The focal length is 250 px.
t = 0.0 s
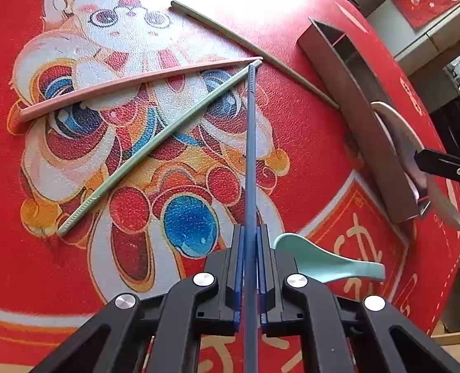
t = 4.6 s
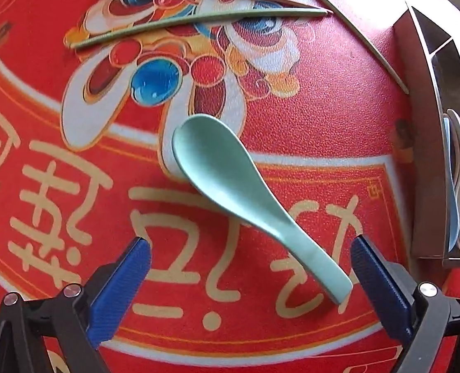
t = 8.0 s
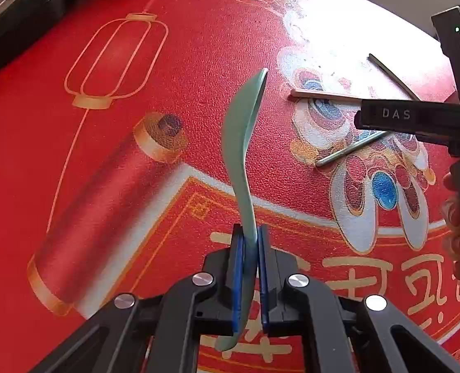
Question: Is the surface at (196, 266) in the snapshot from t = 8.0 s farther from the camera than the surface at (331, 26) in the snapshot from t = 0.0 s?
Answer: No

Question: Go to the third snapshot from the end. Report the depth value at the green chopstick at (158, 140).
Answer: ~15.5 cm

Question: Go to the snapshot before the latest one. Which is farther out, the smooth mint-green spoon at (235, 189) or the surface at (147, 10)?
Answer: The surface at (147, 10)

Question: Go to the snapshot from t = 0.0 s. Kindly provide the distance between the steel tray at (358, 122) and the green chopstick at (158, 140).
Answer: ~22.2 cm

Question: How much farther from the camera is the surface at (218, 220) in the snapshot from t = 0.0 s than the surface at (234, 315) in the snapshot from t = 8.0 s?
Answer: 9.4 cm

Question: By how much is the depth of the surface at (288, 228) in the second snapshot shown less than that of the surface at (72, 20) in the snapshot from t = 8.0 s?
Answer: 9.5 cm

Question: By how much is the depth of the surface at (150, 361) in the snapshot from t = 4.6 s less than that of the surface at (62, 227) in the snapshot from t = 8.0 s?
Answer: 2.7 cm

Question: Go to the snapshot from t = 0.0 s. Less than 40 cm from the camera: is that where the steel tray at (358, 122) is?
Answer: Yes

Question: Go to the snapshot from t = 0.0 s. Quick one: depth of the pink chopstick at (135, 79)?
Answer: ~16.1 cm

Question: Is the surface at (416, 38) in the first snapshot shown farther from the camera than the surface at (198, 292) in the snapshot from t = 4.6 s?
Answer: Yes

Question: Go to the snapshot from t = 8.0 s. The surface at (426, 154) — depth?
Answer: ~24.3 cm

